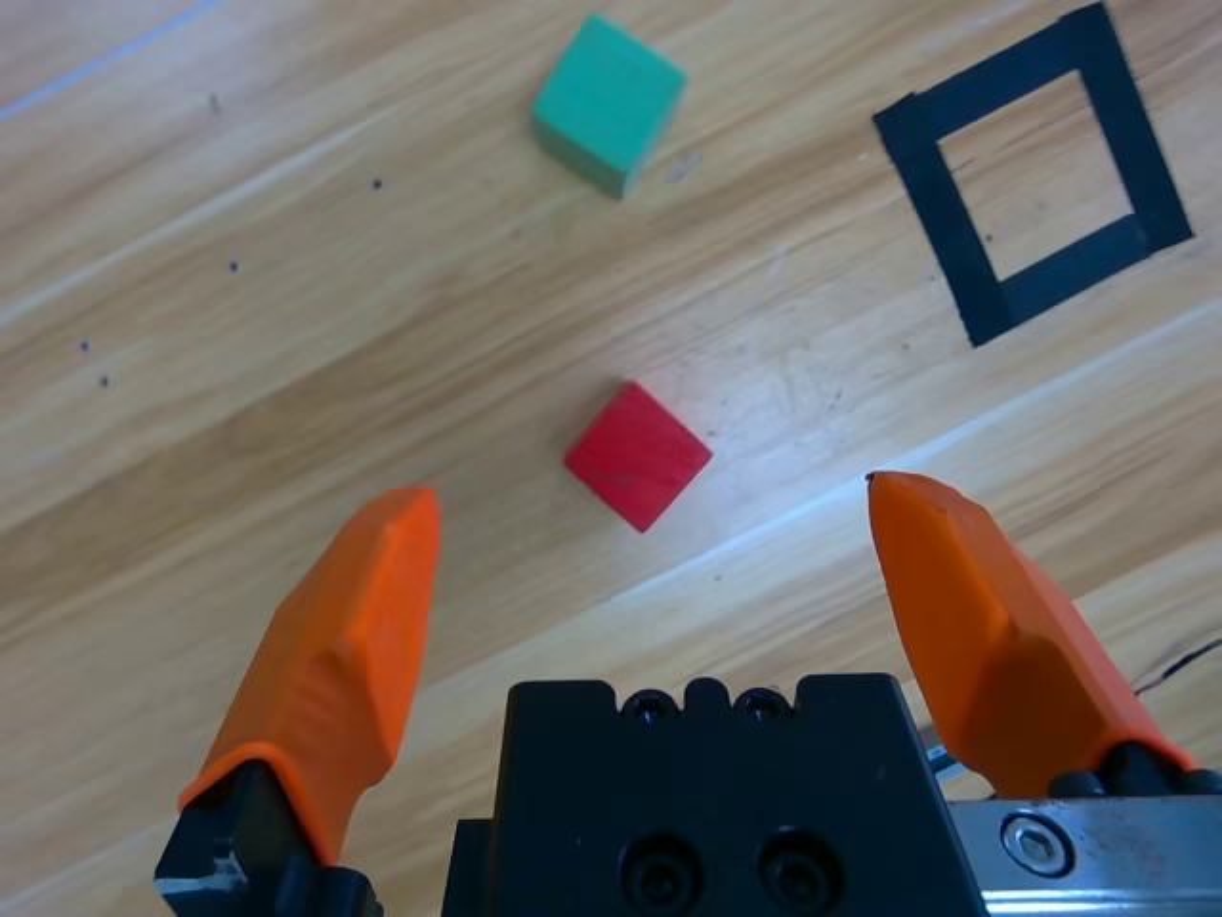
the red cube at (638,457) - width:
1.5 inches
